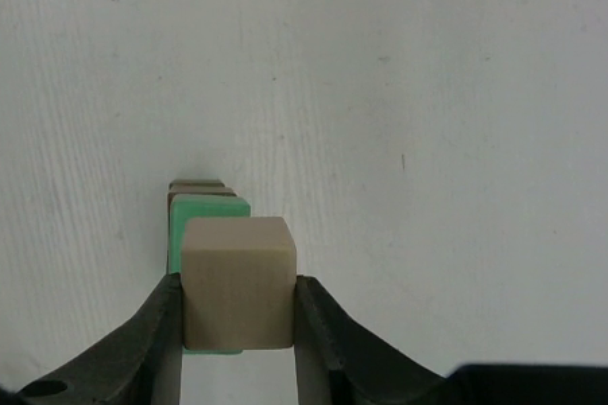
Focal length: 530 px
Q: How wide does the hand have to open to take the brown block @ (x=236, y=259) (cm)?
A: 2.9 centimetres
